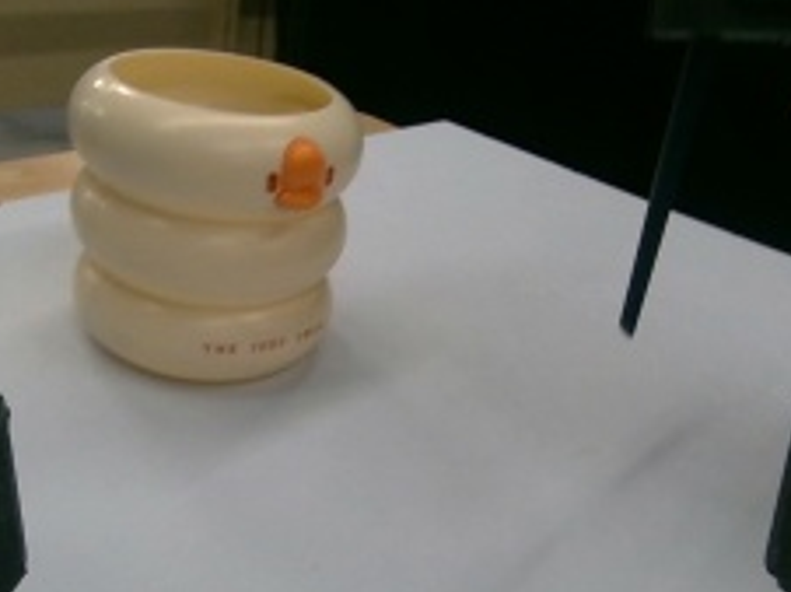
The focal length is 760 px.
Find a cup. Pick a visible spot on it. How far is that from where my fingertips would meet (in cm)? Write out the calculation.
Where the fingertips would meet: pixel (382, 427), depth ≈ 11.2 cm
Cup: pixel (208, 211), depth ≈ 24.5 cm
Forward = object depth - fingertip depth = 24.5 - 11.2 = 13.3 cm
Right of the fingertips ≈ -4.4 cm
Down from the fingertips ≈ -6.7 cm
Total distance = sqrt(forward^2 + right^2 + down^2) = sqrt(13.3^2 + (-4.4)^2 + (-6.7)^2) = 15.5 cm
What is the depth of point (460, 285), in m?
0.391
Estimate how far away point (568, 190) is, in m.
0.533
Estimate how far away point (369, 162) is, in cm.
51.9
